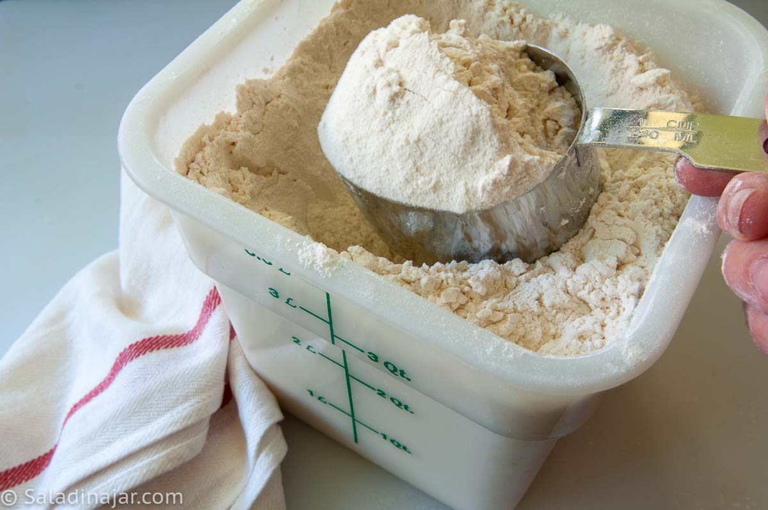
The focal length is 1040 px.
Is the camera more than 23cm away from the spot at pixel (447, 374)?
Yes

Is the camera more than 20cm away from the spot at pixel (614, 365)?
Yes

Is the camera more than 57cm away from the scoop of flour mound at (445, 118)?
No

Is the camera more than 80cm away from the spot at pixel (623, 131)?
No

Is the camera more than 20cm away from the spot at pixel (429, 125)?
Yes

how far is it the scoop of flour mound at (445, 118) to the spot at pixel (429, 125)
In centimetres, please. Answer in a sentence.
The direct distance between the scoop of flour mound at (445, 118) and the spot at pixel (429, 125) works out to 0.6cm.

